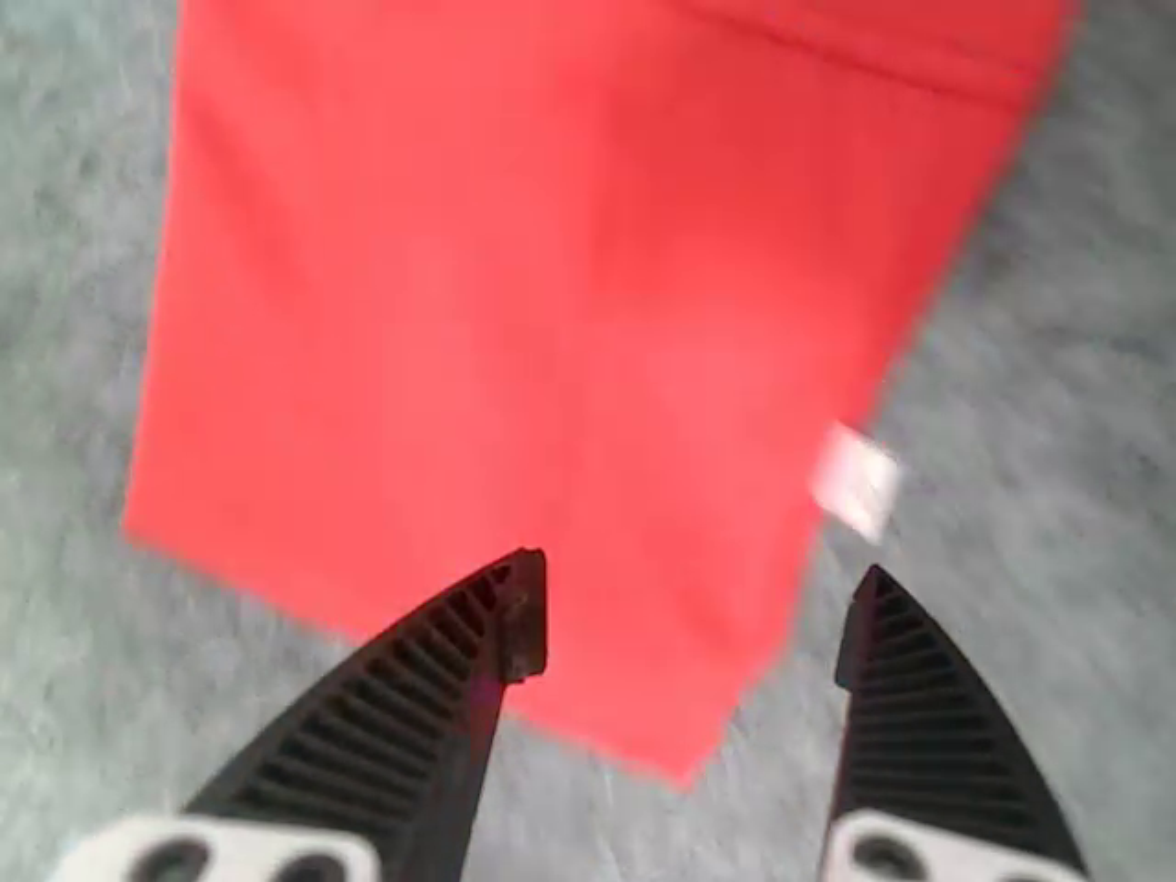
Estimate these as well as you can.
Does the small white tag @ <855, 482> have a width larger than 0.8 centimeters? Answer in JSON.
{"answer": true}
